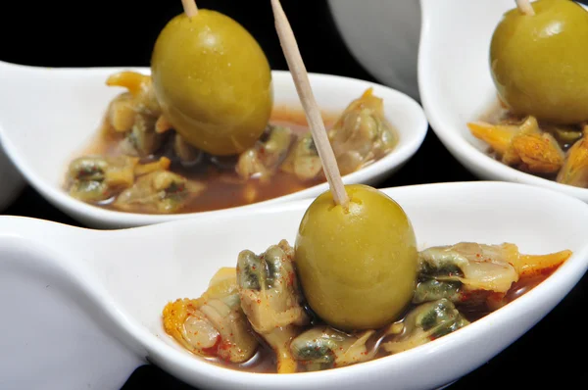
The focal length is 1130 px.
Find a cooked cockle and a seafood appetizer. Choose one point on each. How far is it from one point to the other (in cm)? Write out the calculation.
Cooked cockle: at (475, 271), depth ≈ 18.1 cm
Seafood appetizer: at (310, 340), depth ≈ 17.8 cm
Gap across the image ≈ 2.9 cm
Depth gap = 18.1 - 17.8 = 0.3 cm
Distance = √(gap across the image² + depth gap²) = √(2.9² + 0.3²) = 2.9 cm
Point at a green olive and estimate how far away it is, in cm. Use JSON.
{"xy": [357, 259], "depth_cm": 17.4}
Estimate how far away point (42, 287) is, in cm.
17.5
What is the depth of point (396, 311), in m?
0.181
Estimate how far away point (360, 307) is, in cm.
17.7
